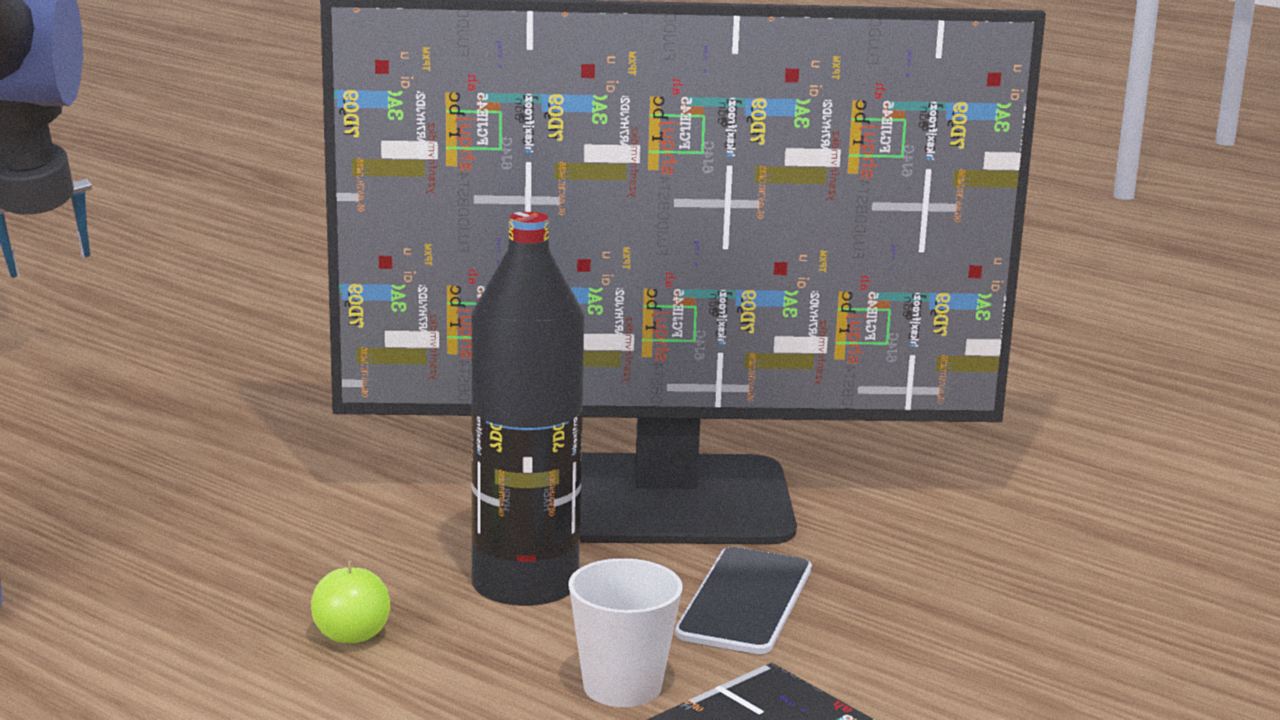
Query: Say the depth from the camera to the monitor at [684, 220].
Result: Maybe 1.65 meters.
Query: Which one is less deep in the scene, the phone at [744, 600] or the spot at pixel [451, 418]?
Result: That's the phone at [744, 600].
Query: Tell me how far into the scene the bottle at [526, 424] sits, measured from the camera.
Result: Roughly 1.51 meters from the viewpoint.
